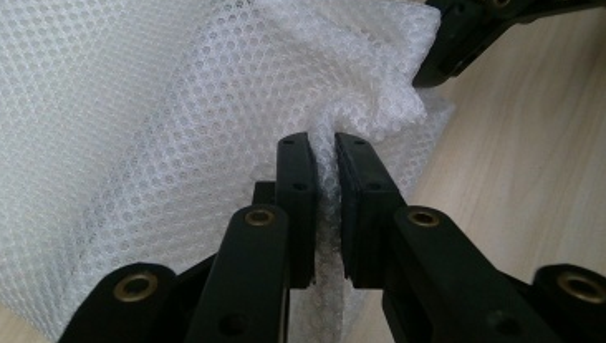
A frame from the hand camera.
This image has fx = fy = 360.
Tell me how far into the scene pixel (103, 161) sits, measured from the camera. 14 cm
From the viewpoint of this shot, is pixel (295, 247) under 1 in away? No
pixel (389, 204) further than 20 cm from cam No
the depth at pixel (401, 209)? 8 cm
